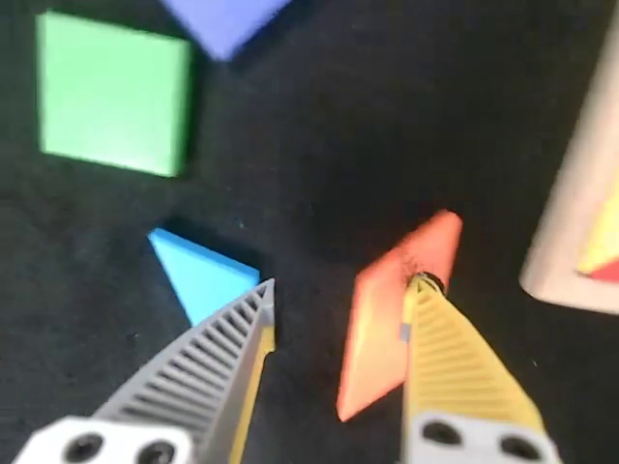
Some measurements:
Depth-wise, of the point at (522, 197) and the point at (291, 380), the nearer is the point at (522, 197).
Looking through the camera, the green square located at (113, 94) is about 11 cm away.
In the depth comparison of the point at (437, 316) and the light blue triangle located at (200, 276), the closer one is the point at (437, 316).
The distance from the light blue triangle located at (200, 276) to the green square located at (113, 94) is 5 cm.
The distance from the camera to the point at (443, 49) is 12 cm.
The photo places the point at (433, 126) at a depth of 12 cm.
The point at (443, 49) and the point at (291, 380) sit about 11 cm from each other.
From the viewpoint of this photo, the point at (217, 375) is 9 cm away.
